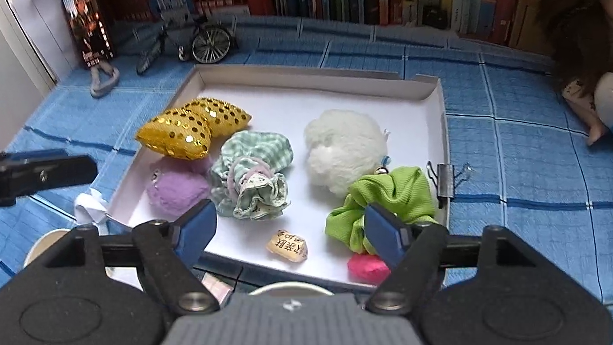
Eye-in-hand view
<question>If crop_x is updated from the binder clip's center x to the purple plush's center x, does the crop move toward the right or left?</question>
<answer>left</answer>
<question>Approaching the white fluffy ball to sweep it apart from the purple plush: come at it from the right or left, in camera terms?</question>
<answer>left</answer>
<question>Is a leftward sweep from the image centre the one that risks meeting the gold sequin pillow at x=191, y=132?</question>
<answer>yes</answer>
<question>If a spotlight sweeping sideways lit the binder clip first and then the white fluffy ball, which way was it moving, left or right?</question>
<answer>left</answer>
